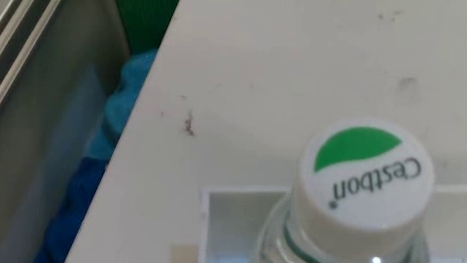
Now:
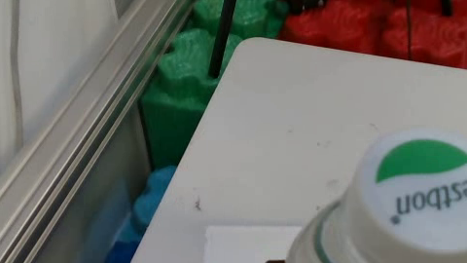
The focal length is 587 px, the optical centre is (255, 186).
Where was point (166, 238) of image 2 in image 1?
[140, 183]
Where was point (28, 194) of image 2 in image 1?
out of view
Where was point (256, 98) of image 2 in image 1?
out of view
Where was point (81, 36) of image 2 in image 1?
out of view
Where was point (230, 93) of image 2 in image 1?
out of view
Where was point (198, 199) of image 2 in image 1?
[190, 116]
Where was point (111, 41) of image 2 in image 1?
out of view
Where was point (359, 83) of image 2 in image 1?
out of view
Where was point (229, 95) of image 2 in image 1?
out of view
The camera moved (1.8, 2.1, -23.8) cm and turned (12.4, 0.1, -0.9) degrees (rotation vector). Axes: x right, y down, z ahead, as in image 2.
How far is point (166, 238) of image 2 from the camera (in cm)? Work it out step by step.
In image 1: (140, 183)
Lens distortion: small
Without the rotation = (140, 183) rotated by (-12.4, -0.1, 0.9) degrees = (135, 310)
Disparity in y = 310 - 238 = 72 px
Pixels from centre = 310 - 186 = 124 px
Depth = (focal length * move down - pixels from centre * move ahead) / disparity = (587 * 2.1 - 124 * (-23.8)) / 72 = (1232.7 - (-2951.2)) / 72 = 4183.9 / 72 = 58.1 cm
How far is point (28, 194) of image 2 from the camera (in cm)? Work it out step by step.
In image 1: out of view, so can't triangulate
Estimated depth ~ 63.9 cm
